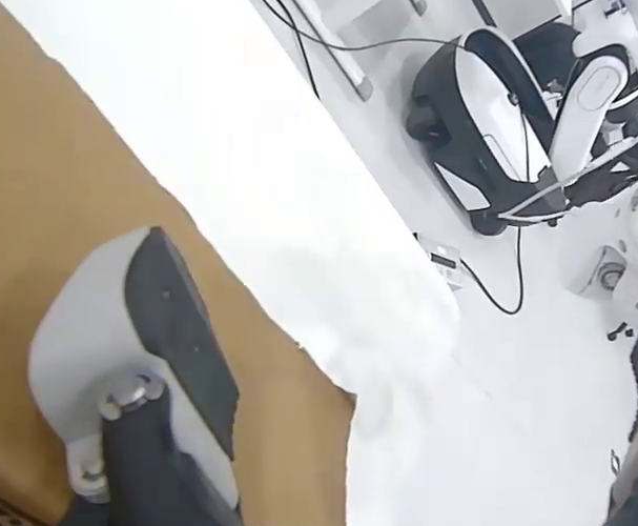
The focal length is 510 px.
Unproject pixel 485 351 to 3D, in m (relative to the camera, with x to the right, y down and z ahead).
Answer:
(0.618, 0.334, 1.813)

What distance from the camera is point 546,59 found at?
200.0 centimetres

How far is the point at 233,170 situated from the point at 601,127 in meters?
1.67

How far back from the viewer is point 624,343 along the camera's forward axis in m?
2.89

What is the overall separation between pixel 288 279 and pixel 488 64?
64.93 inches

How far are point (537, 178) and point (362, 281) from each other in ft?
4.85

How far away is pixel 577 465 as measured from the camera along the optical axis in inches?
78.90

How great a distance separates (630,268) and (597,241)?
1.20 inches

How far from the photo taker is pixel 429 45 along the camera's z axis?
208.8cm

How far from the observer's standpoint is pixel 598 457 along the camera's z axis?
2.16 metres

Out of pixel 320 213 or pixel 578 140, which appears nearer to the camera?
pixel 320 213

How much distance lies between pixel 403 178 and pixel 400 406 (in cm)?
135.1

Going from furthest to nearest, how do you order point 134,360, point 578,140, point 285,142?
point 578,140 → point 285,142 → point 134,360

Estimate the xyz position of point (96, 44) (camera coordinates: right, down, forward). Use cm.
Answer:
(-13.3, -13.0, 31.7)

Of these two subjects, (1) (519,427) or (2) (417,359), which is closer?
(2) (417,359)

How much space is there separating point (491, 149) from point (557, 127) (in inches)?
11.24

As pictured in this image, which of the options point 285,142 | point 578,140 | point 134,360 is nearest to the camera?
point 134,360

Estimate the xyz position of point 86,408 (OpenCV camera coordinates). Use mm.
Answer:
(-37, 23, 88)

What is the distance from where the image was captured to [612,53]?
56.62 inches

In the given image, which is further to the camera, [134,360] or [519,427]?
[519,427]

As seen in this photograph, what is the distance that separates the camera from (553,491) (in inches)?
72.08

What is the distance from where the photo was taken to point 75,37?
0.31 meters

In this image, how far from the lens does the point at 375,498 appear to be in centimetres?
38.4
